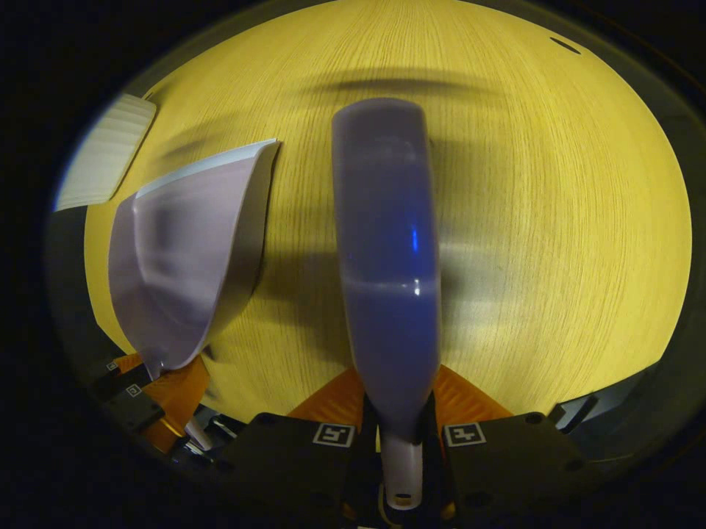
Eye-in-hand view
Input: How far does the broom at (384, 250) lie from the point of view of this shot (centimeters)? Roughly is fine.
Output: ~8 cm
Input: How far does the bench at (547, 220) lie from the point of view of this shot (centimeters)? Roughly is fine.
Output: ~11 cm
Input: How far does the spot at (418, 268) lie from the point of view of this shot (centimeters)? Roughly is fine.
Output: ~8 cm
